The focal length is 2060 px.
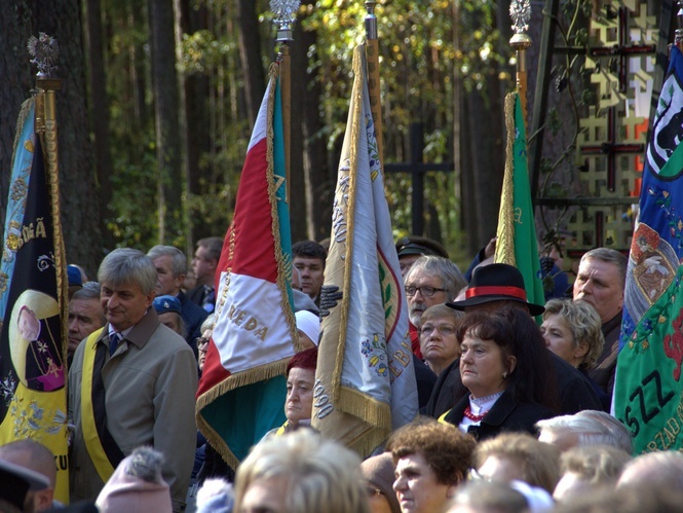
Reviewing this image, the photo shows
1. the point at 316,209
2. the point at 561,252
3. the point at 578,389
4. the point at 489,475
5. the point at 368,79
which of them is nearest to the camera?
the point at 489,475

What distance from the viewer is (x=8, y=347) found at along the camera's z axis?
10.9 meters

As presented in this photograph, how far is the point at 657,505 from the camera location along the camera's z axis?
4.01 meters

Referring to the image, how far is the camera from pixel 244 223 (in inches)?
473

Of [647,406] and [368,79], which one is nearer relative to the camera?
[647,406]

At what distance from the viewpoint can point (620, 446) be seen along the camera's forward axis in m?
7.87

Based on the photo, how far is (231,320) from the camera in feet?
38.0

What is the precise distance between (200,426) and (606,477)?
5.08 metres

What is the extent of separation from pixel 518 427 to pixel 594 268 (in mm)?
3680

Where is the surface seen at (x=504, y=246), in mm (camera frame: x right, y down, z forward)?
(1044, -66, 13151)

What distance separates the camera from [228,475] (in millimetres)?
11285

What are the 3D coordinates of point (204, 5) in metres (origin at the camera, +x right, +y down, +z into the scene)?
(-3.34, -6.14, 50.39)

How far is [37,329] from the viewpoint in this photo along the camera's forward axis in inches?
428

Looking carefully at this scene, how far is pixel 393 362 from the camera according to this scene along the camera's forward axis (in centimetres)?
1071

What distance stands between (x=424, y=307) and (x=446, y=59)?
26.1 metres

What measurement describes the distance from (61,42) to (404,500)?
10.7 m

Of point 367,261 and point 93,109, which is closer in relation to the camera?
point 367,261

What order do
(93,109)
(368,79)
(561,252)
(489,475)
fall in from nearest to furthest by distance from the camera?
(489,475) → (368,79) → (561,252) → (93,109)

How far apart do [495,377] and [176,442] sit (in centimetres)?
195

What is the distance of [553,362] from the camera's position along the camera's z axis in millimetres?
9276

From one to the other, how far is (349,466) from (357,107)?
6.54 meters

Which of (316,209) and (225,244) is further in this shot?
(316,209)

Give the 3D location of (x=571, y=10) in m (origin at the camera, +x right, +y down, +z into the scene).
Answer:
(1.78, -1.90, 15.89)
